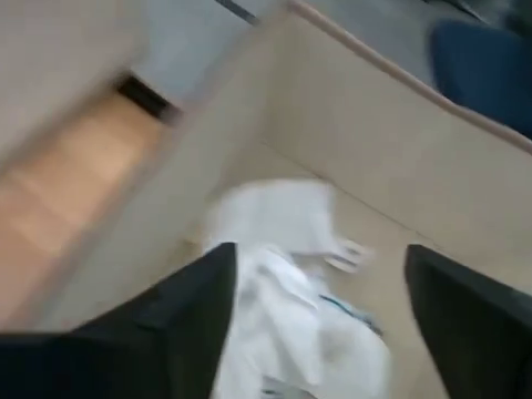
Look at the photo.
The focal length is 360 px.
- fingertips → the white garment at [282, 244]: 280 millimeters.
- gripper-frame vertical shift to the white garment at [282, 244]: 125 millimeters down.
